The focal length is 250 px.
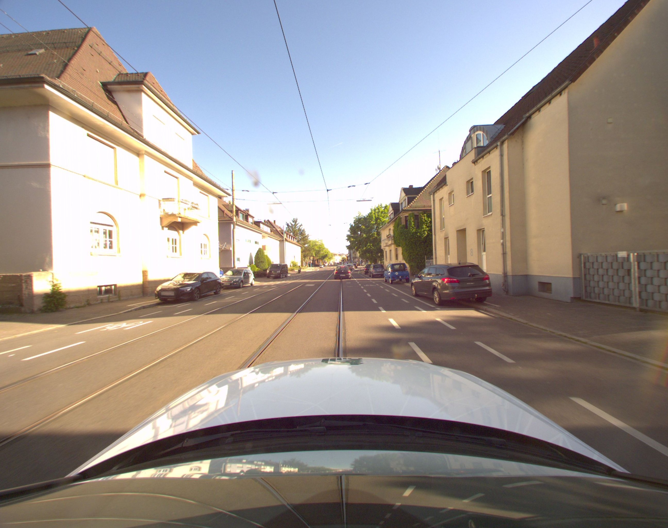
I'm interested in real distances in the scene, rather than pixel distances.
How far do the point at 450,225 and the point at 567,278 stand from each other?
7.93 metres

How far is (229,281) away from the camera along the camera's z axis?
18581mm

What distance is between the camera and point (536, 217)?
379 inches

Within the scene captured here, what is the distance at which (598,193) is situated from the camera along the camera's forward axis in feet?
27.0

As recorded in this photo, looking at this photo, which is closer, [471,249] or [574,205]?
[574,205]

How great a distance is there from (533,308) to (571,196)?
4.01 metres

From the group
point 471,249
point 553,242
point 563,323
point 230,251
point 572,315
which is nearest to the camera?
point 563,323

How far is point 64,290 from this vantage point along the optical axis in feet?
33.5

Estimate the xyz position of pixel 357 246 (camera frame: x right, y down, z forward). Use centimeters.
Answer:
(340, -278, 4484)

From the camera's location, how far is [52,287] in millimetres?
9756

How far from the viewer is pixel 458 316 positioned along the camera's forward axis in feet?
23.2

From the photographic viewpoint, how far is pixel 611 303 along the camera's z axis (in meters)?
7.56

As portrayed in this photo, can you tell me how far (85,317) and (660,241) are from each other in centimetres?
2003

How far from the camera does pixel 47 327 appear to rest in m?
7.71

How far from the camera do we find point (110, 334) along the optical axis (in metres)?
6.30

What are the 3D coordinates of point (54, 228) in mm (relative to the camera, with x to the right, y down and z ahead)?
(-11291, -1320, 9924)

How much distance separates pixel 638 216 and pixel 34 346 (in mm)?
17109

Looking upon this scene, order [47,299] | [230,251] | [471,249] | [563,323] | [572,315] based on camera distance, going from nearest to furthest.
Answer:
[563,323] < [572,315] < [47,299] < [471,249] < [230,251]

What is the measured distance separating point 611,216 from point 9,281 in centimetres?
2215

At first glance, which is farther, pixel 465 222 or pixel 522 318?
pixel 465 222

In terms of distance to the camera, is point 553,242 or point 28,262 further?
point 28,262

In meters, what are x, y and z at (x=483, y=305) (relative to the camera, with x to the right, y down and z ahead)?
(4.89, 1.43, 8.43)

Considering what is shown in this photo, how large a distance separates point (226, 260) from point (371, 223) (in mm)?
24533
